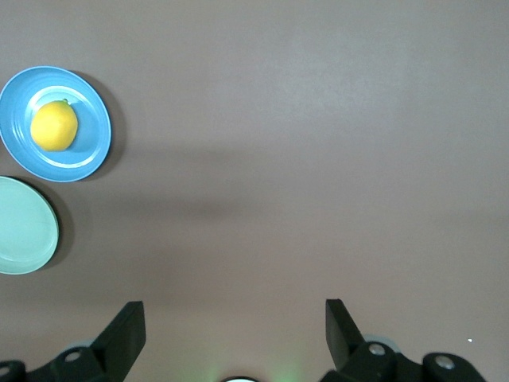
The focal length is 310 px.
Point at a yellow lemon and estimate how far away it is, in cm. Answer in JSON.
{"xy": [54, 126], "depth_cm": 50.2}
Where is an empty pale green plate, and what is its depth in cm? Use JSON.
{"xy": [24, 227], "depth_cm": 60.0}
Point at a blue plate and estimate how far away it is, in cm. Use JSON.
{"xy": [90, 159], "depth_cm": 56.2}
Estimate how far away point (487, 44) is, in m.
0.507
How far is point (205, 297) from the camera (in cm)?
63.5
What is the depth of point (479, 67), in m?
0.516
